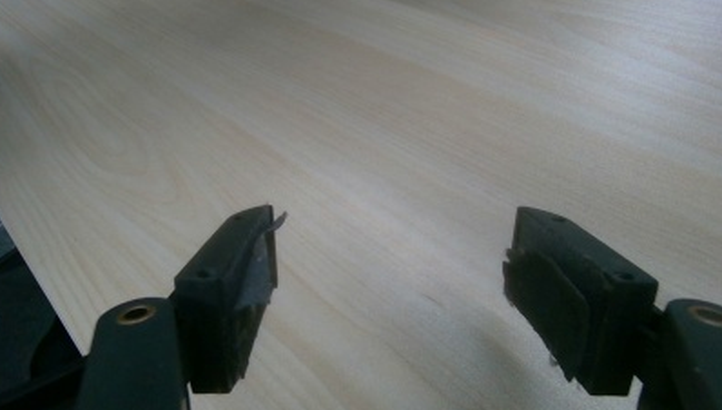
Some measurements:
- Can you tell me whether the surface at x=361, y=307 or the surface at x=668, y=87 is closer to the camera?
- the surface at x=361, y=307
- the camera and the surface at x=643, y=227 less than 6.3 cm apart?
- no
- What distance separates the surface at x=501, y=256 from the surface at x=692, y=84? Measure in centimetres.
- 11.5 cm
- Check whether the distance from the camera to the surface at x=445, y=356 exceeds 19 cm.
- no
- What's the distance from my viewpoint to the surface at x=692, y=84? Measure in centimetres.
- 16.4 cm
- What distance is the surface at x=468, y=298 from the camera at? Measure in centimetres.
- 13.2 cm
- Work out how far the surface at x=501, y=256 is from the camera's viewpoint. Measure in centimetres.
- 13.8 cm
